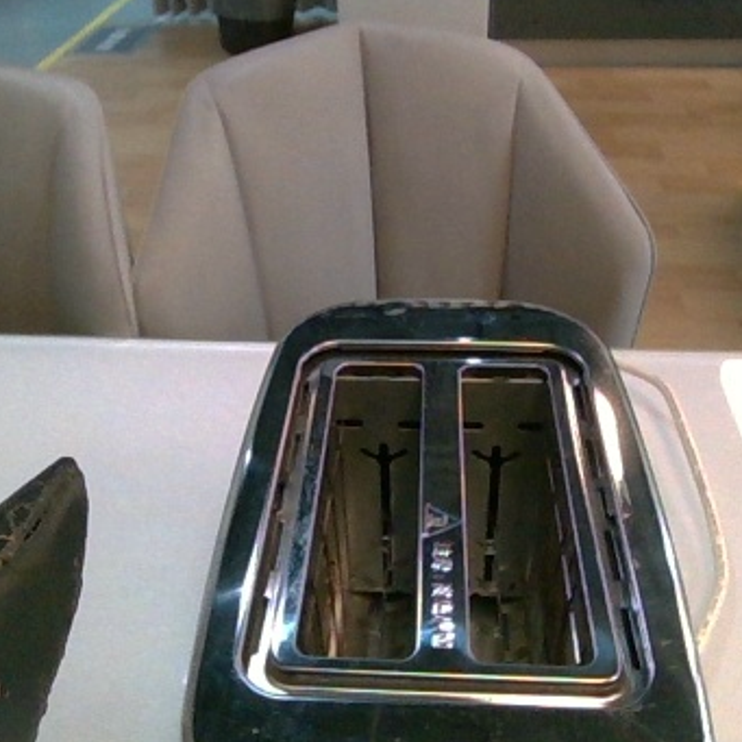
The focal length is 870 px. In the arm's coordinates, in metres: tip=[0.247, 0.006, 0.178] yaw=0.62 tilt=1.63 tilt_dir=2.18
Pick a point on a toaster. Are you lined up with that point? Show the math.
Toaster: pixel (436, 727)
Spot straight below the gripper: below the picture
Error right in the picture ≈ 0.006 m
Error up in the picture ≈ 0.077 m
Picture right, in the arm's axes = (cos(yaw), sin(yaw)) = (cos(0.62), sin(0.62)) = (0.814, 0.581)
Picture up, in the arm's axes = (-sin(yaw), cos(yaw)) = (-0.581, 0.814)
Move = error right × picture right + error up × picture up = 0.006 × (0.814, 0.581) + 0.077 × (-0.581, 0.814) = (-0.040, 0.066) m
Goal = tip + move = (0.247, 0.006) + (-0.040, 0.066) = (0.207, 0.072) m
Length of the move = √((-0.040)² + 0.066²) = 0.077 m
Lined up (within 0.02 m)? 0.077 ≥ 0.02, so no
